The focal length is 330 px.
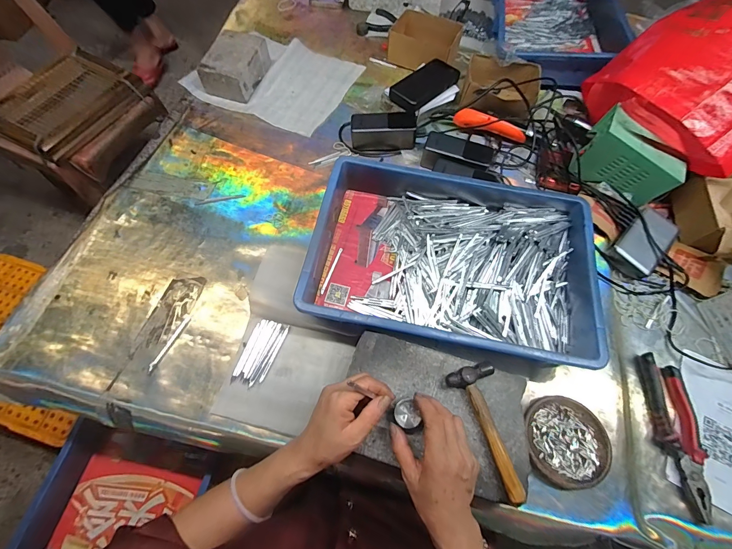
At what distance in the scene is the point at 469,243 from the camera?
1.796 feet

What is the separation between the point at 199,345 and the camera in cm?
50.0

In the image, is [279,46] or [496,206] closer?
[496,206]

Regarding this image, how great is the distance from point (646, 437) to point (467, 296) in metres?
0.32

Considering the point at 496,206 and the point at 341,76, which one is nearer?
the point at 496,206

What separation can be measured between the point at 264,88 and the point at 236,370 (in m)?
0.62

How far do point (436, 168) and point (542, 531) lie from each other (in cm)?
57.5

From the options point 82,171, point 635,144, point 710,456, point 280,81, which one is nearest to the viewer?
point 710,456

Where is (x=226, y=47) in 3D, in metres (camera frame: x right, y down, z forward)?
(-0.296, -0.483, 0.700)

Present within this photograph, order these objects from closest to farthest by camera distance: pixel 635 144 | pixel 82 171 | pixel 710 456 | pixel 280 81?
pixel 710 456 < pixel 635 144 < pixel 280 81 < pixel 82 171

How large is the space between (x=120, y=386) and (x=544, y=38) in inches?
45.31

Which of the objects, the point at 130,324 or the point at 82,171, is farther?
the point at 82,171

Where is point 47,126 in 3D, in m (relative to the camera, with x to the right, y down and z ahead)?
(-0.852, -0.398, 0.882)

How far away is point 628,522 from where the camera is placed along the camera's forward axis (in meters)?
0.42

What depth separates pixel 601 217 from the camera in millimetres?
602

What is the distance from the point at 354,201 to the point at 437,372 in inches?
13.52

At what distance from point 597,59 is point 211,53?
81.8cm

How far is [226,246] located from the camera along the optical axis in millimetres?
573

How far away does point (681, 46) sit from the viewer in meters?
0.56

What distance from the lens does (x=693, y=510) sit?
0.44 meters

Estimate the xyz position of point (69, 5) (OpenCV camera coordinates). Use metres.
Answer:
(-1.358, -1.233, 1.509)

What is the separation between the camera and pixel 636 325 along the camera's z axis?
549 millimetres

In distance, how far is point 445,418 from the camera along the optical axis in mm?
378
